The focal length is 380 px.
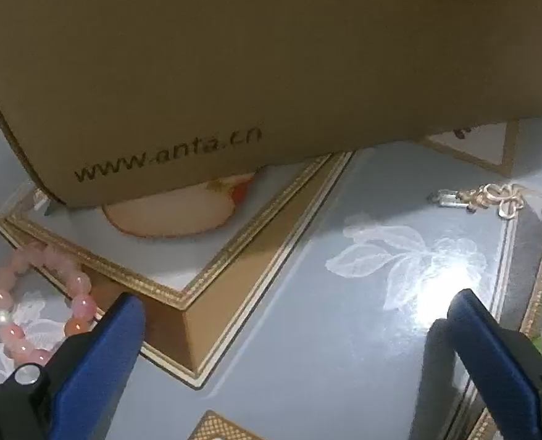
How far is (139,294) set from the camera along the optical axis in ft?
0.422

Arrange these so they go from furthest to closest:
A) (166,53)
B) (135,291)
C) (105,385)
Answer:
(135,291) → (166,53) → (105,385)

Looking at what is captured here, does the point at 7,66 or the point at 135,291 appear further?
the point at 135,291

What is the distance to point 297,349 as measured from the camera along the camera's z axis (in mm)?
114

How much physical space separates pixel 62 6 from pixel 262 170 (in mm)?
103

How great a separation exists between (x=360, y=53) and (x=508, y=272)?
0.099m

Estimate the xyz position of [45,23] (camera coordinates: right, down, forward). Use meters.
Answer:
(-0.067, -0.055, 0.085)

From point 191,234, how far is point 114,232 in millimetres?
33

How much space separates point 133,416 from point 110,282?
0.051m

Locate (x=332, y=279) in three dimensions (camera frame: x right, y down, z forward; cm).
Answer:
(2.1, 2.1, 12.8)

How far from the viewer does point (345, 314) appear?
12.0cm

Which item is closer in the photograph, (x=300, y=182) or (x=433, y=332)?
(x=433, y=332)

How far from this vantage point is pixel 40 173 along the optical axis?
130 millimetres

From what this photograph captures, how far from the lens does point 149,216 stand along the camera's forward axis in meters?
0.149

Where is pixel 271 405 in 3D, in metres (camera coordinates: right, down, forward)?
(-0.001, 0.056, 0.104)

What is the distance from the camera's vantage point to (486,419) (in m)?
0.095

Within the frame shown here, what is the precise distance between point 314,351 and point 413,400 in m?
0.035

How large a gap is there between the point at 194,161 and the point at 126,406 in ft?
0.309

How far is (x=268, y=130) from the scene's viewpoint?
143 mm

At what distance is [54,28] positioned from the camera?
87 mm

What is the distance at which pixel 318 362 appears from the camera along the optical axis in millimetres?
111

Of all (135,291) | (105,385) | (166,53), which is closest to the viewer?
(105,385)
